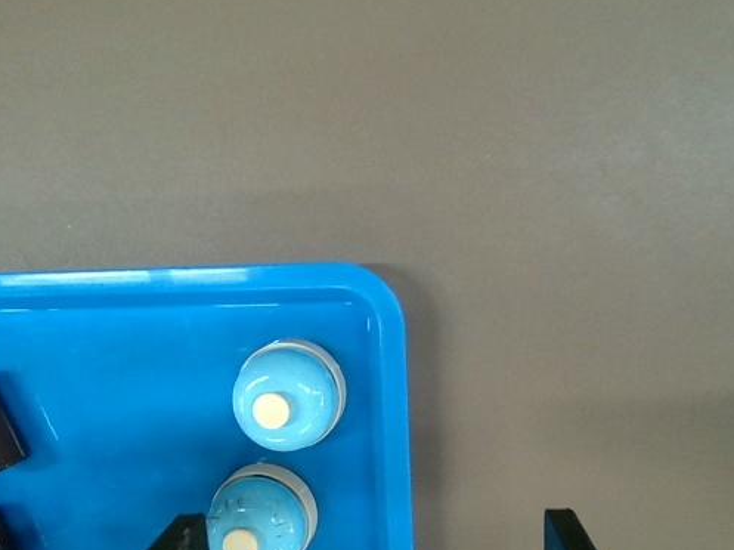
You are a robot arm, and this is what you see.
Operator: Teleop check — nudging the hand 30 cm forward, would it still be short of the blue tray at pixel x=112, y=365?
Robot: No.
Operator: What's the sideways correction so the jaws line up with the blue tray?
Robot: Left 17.5 cm.
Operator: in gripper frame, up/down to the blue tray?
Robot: Up 0.5 cm.
